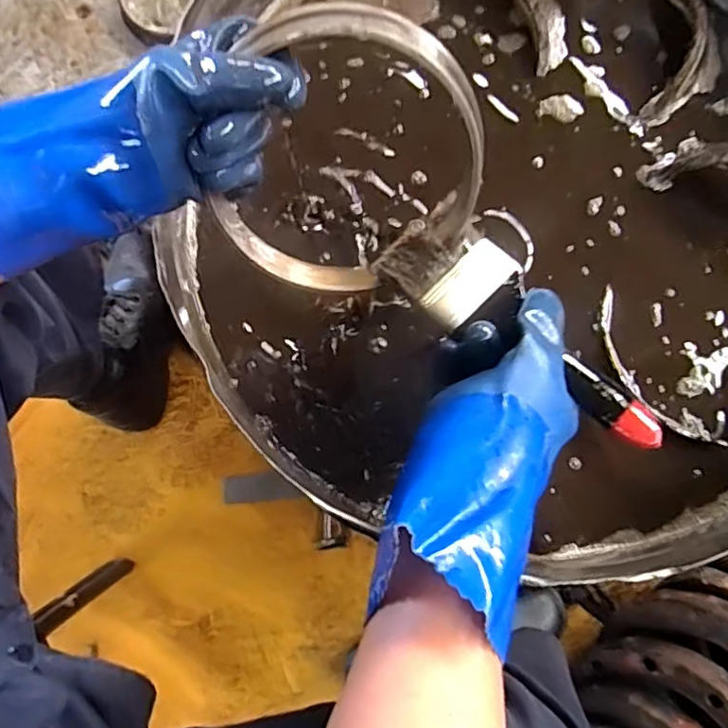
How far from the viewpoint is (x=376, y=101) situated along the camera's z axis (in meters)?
0.527

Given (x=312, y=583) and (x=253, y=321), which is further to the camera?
(x=312, y=583)

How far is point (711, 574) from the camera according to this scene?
67.3 cm

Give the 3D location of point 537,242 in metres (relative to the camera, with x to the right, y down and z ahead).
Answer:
(0.142, -0.099, 0.506)

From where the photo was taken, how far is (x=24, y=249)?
0.336 meters

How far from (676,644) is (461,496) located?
510 mm

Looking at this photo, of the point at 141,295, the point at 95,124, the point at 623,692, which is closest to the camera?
the point at 95,124

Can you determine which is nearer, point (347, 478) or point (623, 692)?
point (347, 478)

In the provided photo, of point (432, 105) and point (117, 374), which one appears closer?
point (432, 105)

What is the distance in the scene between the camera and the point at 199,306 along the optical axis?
19.08 inches

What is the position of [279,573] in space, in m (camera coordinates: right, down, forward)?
(-0.106, 0.261, 0.769)

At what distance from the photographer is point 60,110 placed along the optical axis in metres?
0.330

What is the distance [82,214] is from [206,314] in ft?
0.499

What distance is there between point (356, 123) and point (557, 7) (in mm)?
206

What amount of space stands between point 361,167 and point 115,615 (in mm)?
620

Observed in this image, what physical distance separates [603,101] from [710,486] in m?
0.322

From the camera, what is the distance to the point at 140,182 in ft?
1.125

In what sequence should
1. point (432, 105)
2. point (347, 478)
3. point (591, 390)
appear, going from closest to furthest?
1. point (591, 390)
2. point (347, 478)
3. point (432, 105)

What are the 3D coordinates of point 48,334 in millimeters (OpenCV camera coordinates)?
(-239, -23, 469)

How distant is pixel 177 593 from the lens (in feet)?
2.521

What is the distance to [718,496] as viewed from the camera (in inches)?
18.15

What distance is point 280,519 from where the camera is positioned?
0.778 meters

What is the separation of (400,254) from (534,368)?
0.121 m
